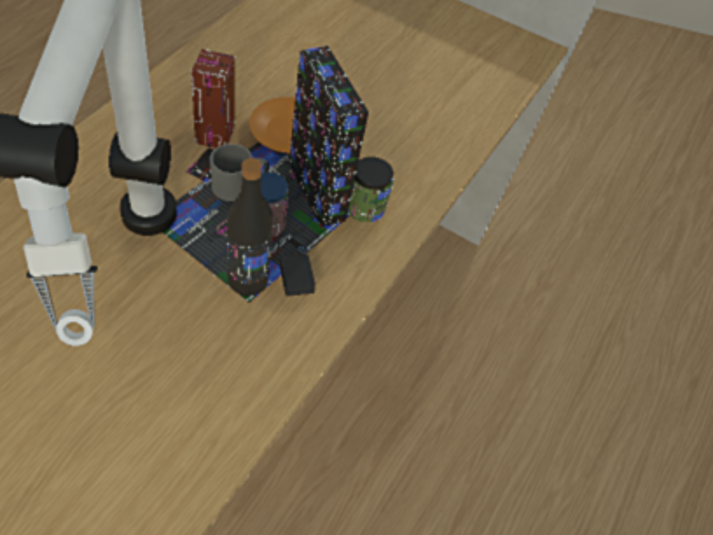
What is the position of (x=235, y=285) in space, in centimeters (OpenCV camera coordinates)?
(-22.2, 3.3, 122.8)

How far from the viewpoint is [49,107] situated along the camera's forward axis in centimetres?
83.8

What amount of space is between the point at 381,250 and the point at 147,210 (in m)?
0.46

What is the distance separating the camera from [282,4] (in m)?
1.80

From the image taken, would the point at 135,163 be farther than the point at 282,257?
No

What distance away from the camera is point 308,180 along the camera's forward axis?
136.3cm

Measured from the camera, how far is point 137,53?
3.271 feet

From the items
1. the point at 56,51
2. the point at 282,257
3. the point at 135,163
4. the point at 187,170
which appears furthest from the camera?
the point at 187,170

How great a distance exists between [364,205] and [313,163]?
0.13 m

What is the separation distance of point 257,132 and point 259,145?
31 millimetres

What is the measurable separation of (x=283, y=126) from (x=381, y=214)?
0.32 m

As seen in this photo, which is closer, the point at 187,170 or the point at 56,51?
the point at 56,51

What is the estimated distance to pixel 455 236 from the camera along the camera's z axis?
2503 millimetres

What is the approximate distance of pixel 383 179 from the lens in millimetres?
1315

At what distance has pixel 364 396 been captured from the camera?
81.56 inches

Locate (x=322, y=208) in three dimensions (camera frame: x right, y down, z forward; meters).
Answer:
(-0.067, -0.114, 1.326)

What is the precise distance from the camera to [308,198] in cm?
139.0

